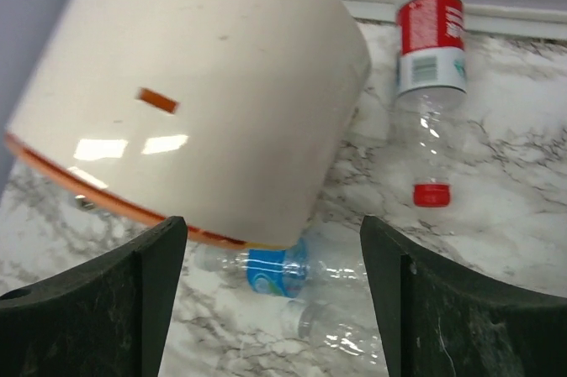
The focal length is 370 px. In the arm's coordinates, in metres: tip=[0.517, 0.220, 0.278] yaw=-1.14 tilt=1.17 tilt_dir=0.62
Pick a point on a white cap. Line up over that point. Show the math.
White cap: pixel (291, 314)
Spot straight below the gripper: (380, 250)
Gap right in the image ≈ -0.101 m
Gap up in the image ≈ -0.065 m
Image right, in the arm's axes = (cos(yaw), sin(yaw)) = (cos(-1.14), sin(-1.14)) = (0.418, -0.909)
Image up, in the arm's axes = (-sin(yaw), cos(yaw)) = (0.909, 0.418)
Move = gap right * image right + gap up * image up = -0.101 * (0.418, -0.909) + (-0.065) * (0.909, 0.418) = (-0.101, 0.065) m
Target = tip + move = (0.517, 0.220) + (-0.101, 0.065) = (0.416, 0.285) m
Distance to move = sqrt((-0.101)^2 + 0.065^2) = 0.120 m
Lined up before moving (within 0.02 m)? 0.120 >= 0.02, so no
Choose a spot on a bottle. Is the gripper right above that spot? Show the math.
Bottle: pixel (430, 7)
Spot straight below the gripper: (380, 250)
Gap right in the image ≈ 0.074 m
Gap up in the image ≈ 0.208 m
Image right, in the arm's axes = (cos(yaw), sin(yaw)) = (cos(-1.14), sin(-1.14)) = (0.418, -0.909)
Image up, in the arm's axes = (-sin(yaw), cos(yaw)) = (0.909, 0.418)
Move = gap right * image right + gap up * image up = 0.074 * (0.418, -0.909) + 0.208 * (0.909, 0.418) = (0.220, 0.020) m
Target = tip + move = (0.517, 0.220) + (0.220, 0.020) = (0.737, 0.240) m
Distance to move = sqrt(0.220^2 + 0.020^2) = 0.221 m
Lined up (within 0.02 m)? 0.221 >= 0.02, so no
